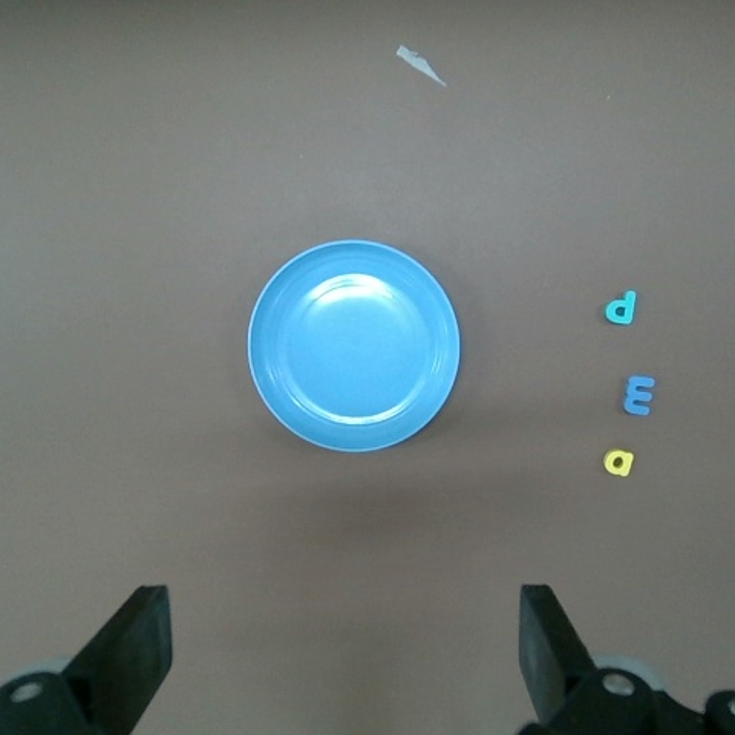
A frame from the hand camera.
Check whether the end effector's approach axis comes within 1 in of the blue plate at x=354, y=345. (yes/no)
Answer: no
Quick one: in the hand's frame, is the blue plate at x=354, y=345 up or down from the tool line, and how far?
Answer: up: 2.1 in
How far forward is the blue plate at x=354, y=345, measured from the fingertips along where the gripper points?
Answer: around 16.3 in
